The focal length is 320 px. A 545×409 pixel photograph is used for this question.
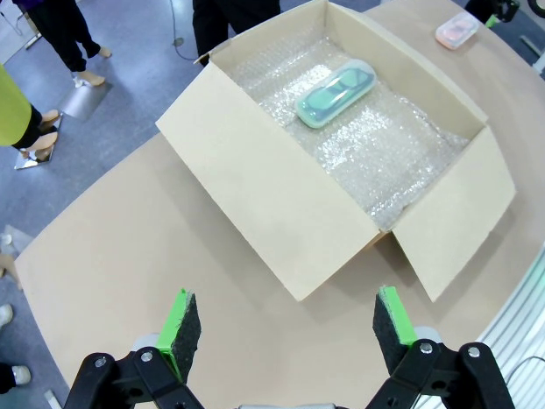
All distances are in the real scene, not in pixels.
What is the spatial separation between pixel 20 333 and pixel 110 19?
2.303m

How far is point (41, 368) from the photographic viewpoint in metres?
1.191

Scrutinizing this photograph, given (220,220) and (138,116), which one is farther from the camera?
(138,116)

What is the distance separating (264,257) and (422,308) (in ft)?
0.803

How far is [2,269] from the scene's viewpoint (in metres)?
1.341

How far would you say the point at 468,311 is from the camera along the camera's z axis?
0.400 metres

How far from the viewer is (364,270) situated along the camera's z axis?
43.2 centimetres

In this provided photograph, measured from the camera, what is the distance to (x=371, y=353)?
1.286 feet

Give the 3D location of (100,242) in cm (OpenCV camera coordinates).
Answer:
(-27.8, 6.0, 45.9)

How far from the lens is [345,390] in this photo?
376 mm

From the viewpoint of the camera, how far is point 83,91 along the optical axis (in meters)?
1.739

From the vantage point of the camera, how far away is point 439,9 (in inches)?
24.77

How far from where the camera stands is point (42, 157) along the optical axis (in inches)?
61.19

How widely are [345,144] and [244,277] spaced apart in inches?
10.08

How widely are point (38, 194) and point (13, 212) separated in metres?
0.235

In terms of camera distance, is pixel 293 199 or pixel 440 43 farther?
pixel 440 43

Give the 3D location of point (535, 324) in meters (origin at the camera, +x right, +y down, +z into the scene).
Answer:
(0.500, 0.225, 0.418)

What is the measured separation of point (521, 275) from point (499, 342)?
12.3 cm

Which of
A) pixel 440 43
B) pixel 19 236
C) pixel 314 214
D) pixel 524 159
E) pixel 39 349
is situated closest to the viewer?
pixel 314 214

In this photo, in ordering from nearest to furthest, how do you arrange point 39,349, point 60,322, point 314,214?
point 314,214 < point 60,322 < point 39,349

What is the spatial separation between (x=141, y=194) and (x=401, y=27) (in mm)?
642

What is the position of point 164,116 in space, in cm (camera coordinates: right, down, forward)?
(-16.7, -13.6, 46.0)

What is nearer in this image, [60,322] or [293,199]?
[293,199]
